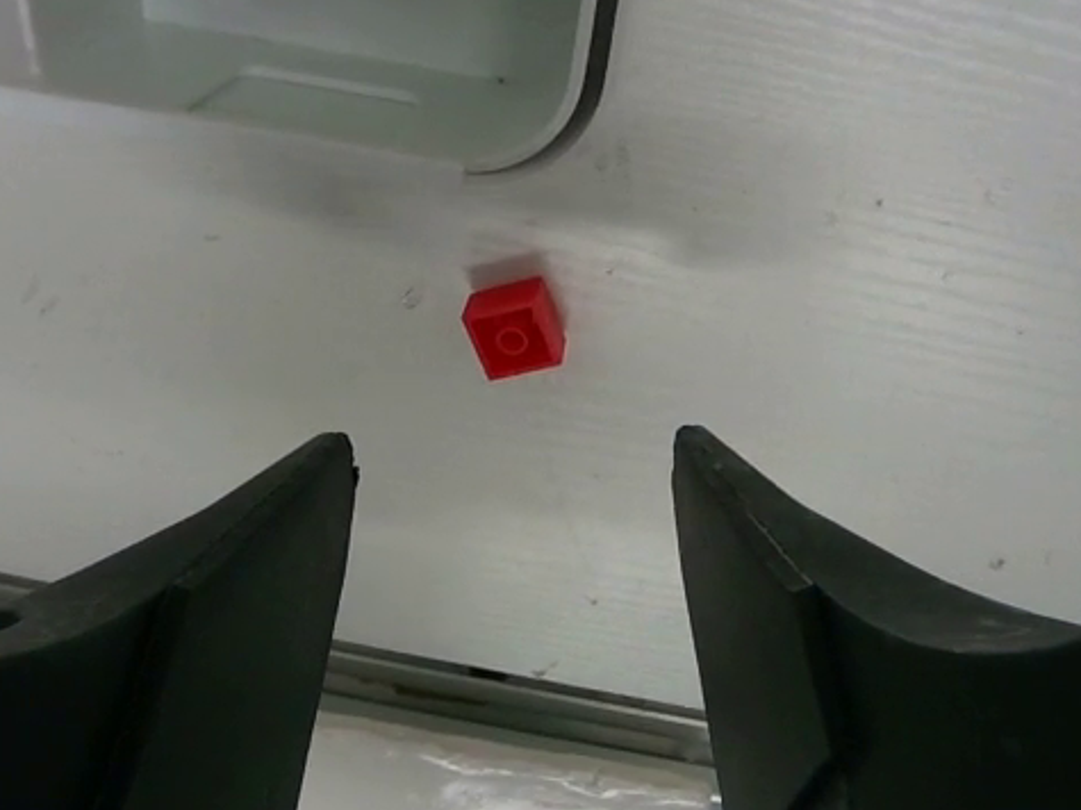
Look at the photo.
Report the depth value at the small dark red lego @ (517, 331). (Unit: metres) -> Approximately 0.179 m
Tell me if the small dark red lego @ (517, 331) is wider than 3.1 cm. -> No
